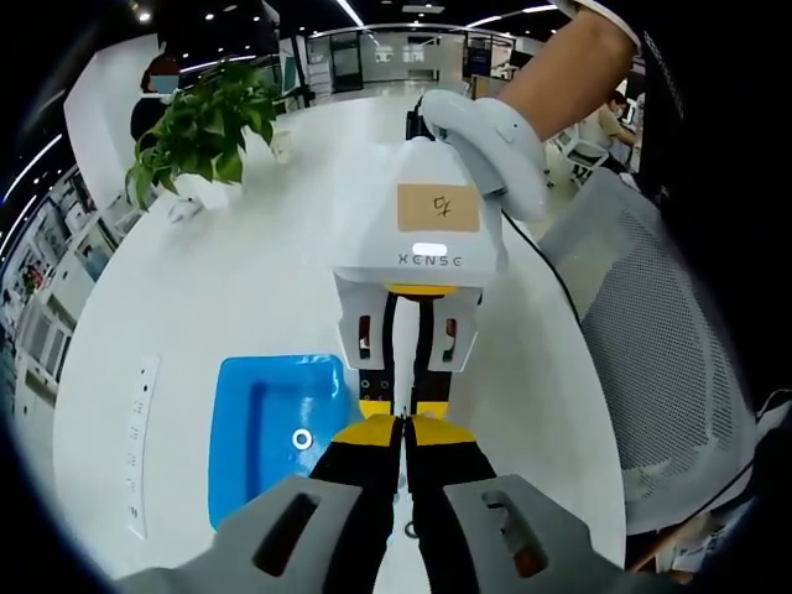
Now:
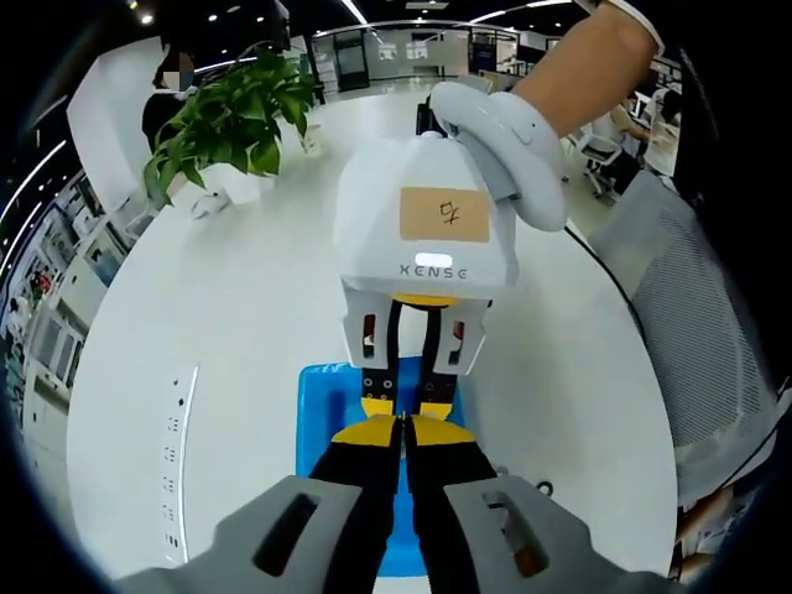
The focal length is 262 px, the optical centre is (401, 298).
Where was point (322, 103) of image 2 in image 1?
[307, 106]
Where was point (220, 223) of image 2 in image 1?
[193, 227]
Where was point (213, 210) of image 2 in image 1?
[188, 215]
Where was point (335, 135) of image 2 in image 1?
[308, 140]
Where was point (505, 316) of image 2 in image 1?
hidden
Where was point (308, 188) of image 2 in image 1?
[271, 195]
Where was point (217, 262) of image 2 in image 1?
[184, 265]
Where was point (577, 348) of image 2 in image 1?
[503, 358]
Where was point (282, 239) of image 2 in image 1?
[239, 244]
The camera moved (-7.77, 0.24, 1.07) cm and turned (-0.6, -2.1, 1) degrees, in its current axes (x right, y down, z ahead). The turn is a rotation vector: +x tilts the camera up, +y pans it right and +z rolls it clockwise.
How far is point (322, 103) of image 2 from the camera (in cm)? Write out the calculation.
In image 1: (307, 106)
Lens distortion: too large to triangulate
Estimated depth ≈ 125.9 cm
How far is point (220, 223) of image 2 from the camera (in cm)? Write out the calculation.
In image 1: (193, 227)
Lens distortion: too large to triangulate
Estimated depth ≈ 45.3 cm
